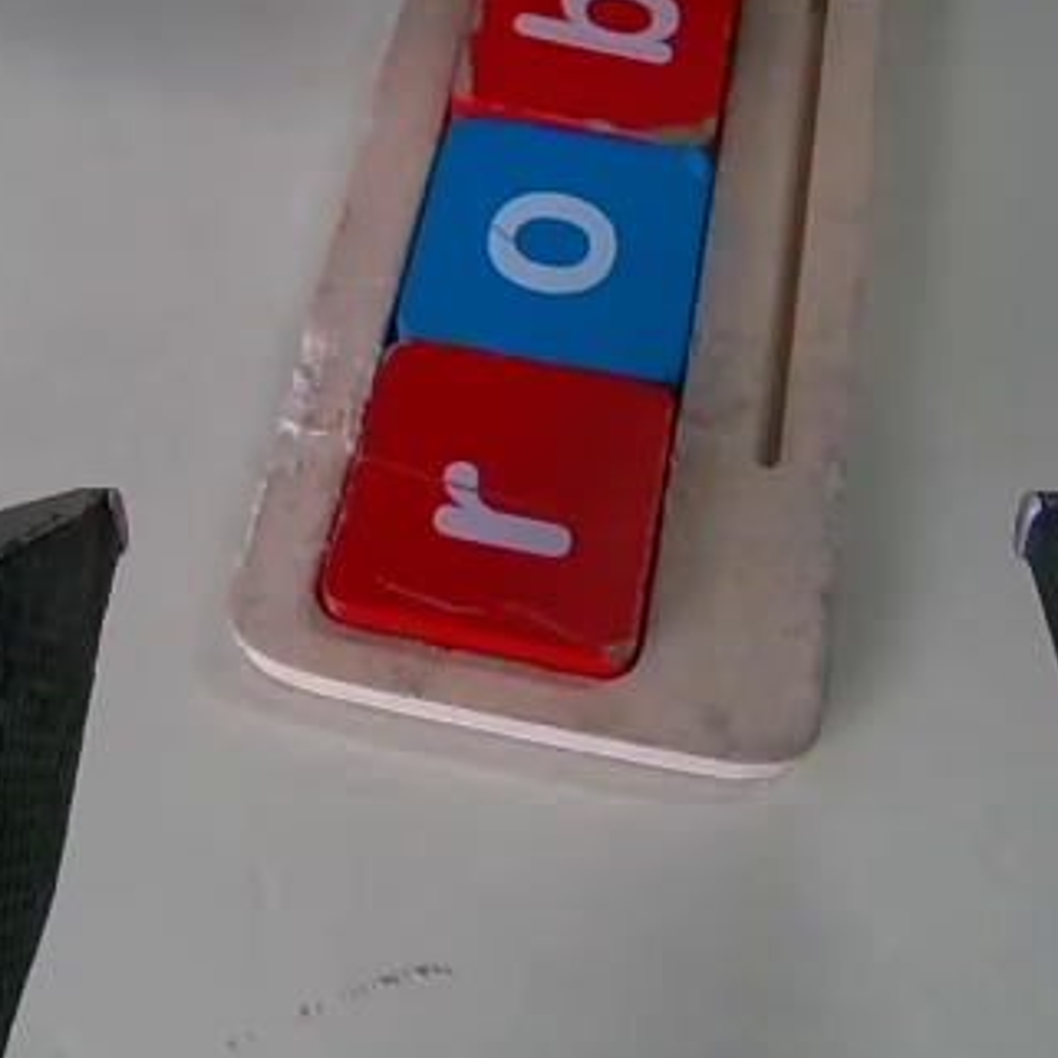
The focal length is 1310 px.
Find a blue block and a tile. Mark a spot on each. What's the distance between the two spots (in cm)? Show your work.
Blue block: at (558, 238), depth: about 14.1 cm
Tile: at (499, 509), depth: about 12.7 cm
Gap in the image plane: about 2.9 cm
Depth gap = 14.1 - 12.7 = 1.4 cm
Total distance = sqrt(gap in the image plane^2 + depth gap^2) = sqrt(2.9^2 + 1.4^2) = 3.2 cm
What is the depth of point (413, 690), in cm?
12.4
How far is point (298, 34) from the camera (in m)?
0.169
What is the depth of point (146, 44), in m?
0.168
